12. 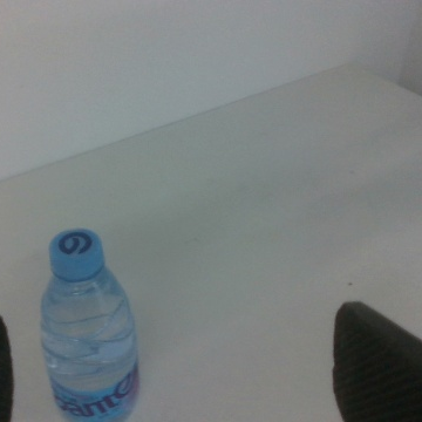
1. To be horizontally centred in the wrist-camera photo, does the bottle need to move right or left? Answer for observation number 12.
right
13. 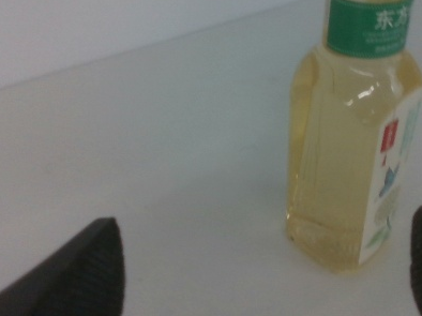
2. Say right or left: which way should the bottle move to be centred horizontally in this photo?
left
